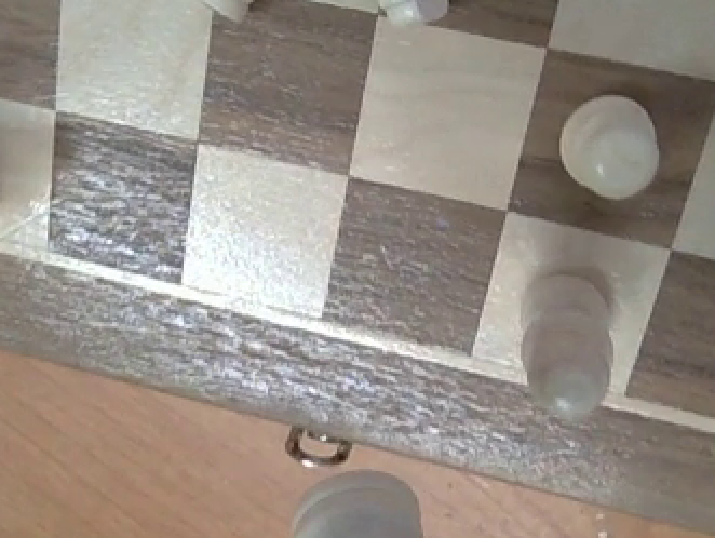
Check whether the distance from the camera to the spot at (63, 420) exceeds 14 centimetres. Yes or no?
Yes.
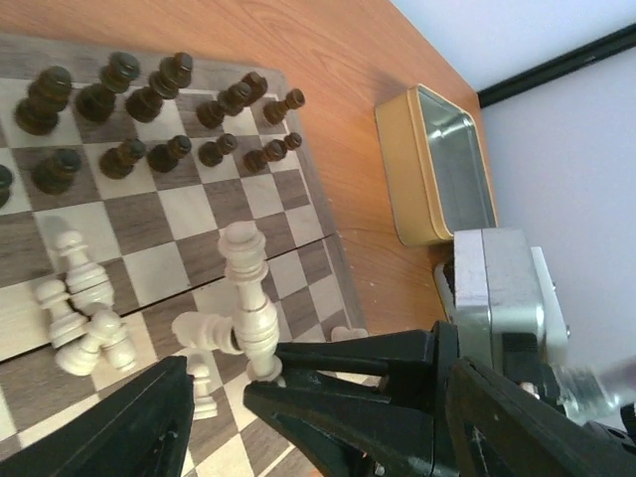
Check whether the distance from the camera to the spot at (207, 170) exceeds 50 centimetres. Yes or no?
No.
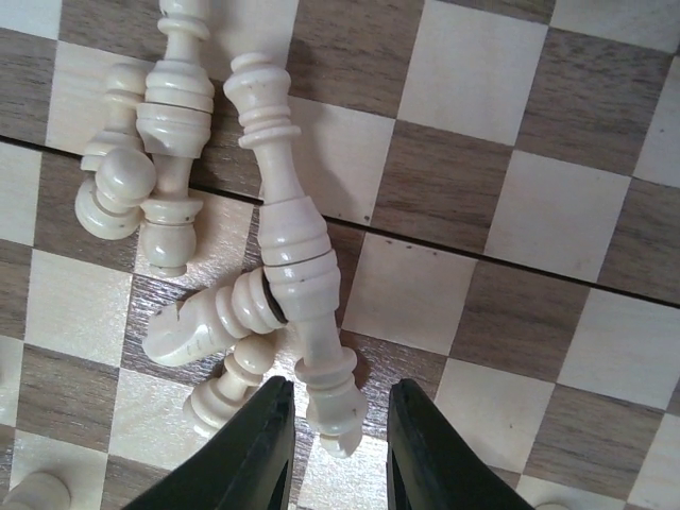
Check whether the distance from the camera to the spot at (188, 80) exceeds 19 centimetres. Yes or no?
No.
